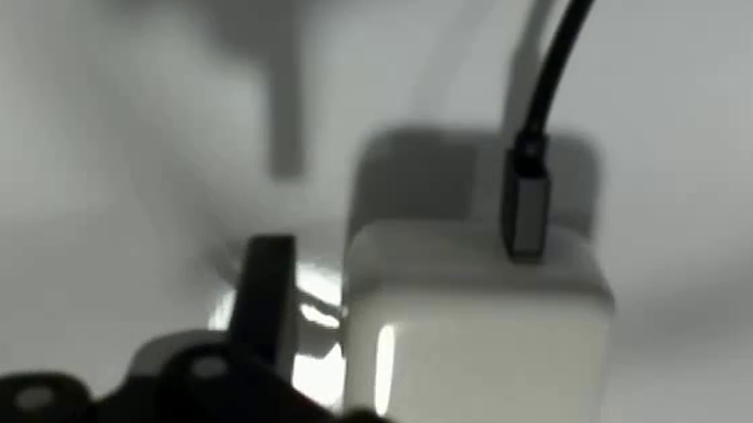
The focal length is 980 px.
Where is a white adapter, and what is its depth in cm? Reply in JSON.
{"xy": [478, 329], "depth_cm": 15.8}
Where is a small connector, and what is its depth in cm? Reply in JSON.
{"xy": [526, 185], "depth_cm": 16.1}
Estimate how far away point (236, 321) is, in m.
0.13
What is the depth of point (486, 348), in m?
0.16
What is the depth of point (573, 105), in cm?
17.9
